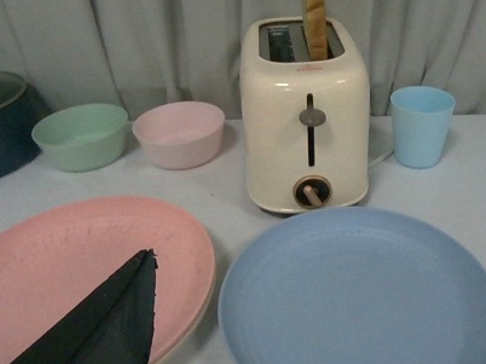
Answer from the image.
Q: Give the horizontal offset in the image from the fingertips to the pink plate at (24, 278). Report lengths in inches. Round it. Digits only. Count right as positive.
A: -10
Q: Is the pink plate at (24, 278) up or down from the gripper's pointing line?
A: down
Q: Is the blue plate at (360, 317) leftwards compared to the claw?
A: no
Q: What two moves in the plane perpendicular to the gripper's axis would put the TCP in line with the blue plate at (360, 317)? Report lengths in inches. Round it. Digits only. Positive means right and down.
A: 2, 10
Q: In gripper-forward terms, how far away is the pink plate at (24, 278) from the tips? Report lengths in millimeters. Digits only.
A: 246
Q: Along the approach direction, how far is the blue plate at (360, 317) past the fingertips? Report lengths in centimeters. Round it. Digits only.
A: 20
